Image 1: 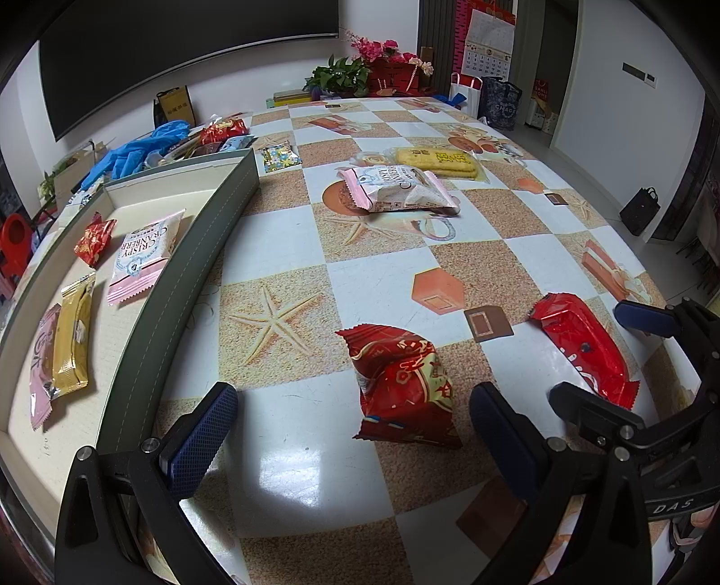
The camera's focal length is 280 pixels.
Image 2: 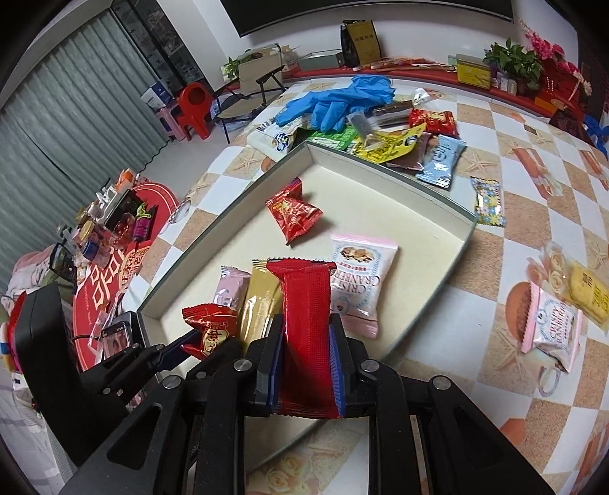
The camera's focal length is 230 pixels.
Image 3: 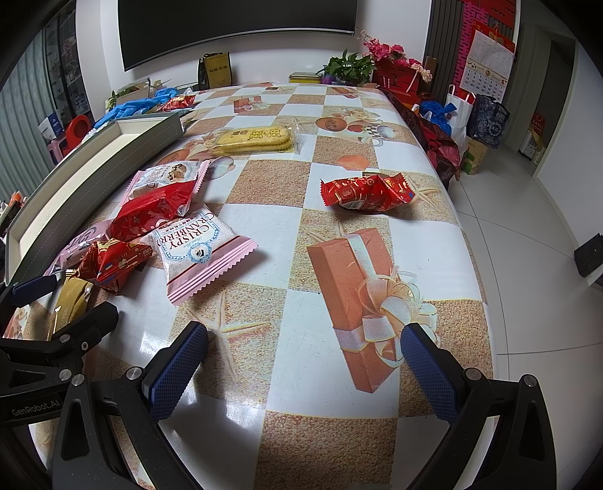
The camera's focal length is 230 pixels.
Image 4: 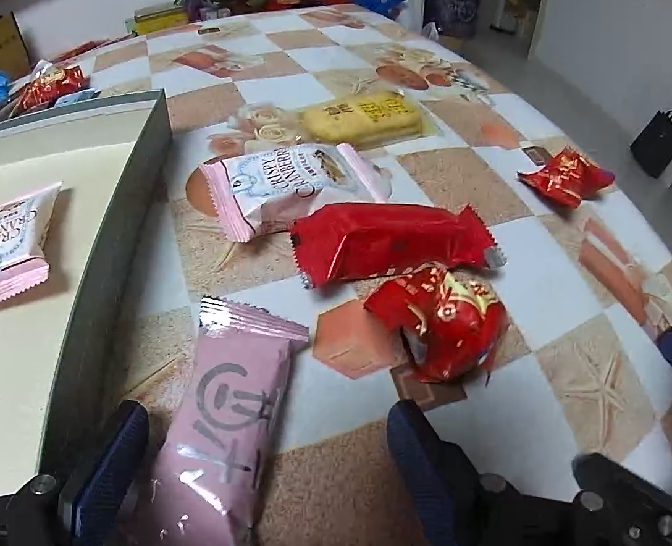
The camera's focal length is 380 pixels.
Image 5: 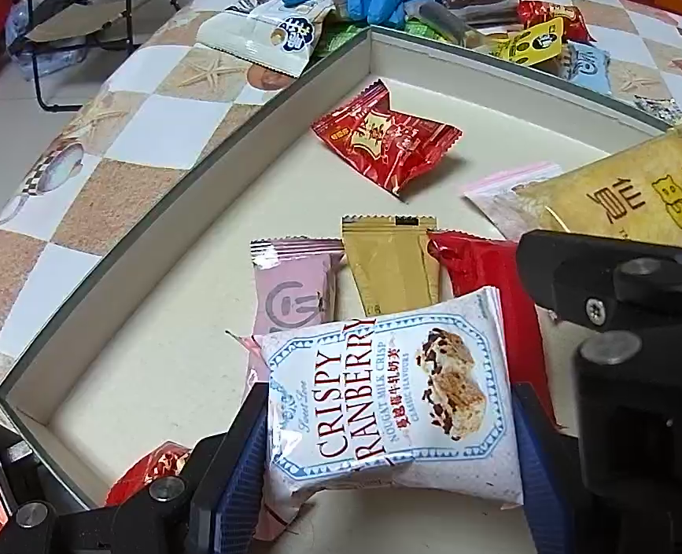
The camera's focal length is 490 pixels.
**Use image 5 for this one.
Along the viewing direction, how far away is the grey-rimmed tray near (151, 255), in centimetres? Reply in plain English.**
The estimated depth of the grey-rimmed tray near (151, 255) from the camera is 19.9 centimeters.

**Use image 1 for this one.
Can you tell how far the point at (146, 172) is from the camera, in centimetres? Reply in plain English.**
Measured from the camera, the point at (146, 172) is 19.2 centimeters away.

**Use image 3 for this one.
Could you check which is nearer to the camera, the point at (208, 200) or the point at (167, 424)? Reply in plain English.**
Between the point at (208, 200) and the point at (167, 424), the one closer to the camera is the point at (167, 424).

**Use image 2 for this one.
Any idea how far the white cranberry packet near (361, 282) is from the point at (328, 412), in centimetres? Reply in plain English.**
The actual distance between the white cranberry packet near (361, 282) and the point at (328, 412) is close to 9.6 centimeters.

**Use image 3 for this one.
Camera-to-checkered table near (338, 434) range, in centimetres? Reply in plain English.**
Along the camera's viewing axis, the checkered table near (338, 434) is 8.3 centimeters out.

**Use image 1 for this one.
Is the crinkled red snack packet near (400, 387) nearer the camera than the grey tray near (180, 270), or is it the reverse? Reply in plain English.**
Comparing the crinkled red snack packet near (400, 387) and the grey tray near (180, 270), the smaller distance from the camera belongs to the crinkled red snack packet.

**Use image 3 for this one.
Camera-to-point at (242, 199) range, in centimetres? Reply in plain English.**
The distance from the camera to the point at (242, 199) is 17.2 centimeters.

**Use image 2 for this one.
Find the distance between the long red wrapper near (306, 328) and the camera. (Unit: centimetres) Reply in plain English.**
Along the camera's viewing axis, the long red wrapper near (306, 328) is 10.8 centimeters out.

